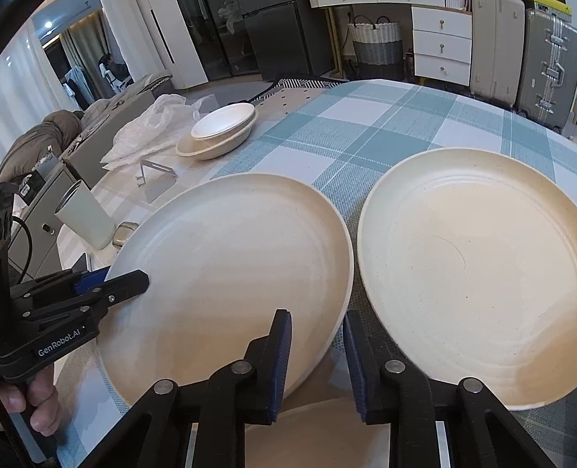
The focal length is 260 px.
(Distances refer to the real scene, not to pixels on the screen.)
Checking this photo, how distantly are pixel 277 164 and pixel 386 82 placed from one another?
261mm

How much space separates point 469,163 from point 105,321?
0.318m

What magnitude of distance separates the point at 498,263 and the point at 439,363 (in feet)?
0.273

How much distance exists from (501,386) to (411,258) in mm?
99

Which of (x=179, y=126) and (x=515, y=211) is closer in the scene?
(x=515, y=211)

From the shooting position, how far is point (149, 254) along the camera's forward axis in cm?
20.8

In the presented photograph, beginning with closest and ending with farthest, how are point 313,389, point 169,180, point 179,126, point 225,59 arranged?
point 313,389
point 169,180
point 179,126
point 225,59

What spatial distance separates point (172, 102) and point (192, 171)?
30.8 cm

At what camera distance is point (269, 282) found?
16.5 centimetres

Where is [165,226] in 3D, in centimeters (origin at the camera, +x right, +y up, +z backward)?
(-11.3, 0.8, -22.0)

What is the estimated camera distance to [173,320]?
16.9cm

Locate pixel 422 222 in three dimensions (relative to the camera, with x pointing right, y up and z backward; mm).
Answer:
(95, 10, -168)

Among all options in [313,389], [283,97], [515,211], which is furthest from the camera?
[283,97]

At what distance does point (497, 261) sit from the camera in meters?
0.131

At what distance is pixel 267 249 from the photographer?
181 millimetres

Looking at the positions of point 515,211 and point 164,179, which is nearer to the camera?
point 515,211

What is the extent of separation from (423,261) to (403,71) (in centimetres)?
176.0

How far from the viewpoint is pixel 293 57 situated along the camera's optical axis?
1566 millimetres

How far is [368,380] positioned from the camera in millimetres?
67

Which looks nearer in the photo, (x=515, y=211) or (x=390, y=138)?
(x=515, y=211)

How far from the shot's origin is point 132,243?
20.4cm

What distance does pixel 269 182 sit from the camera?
0.665ft

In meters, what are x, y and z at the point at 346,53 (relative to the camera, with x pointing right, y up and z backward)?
(0.394, 1.393, -1.591)
